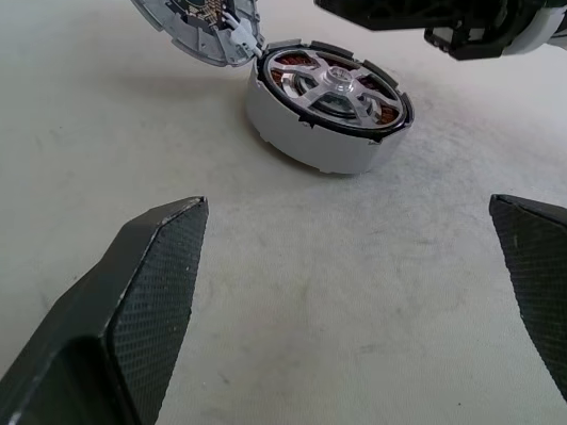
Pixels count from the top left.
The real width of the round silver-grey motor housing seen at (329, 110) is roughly 3 inches.
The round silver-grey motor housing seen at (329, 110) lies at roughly 8 inches from the camera.
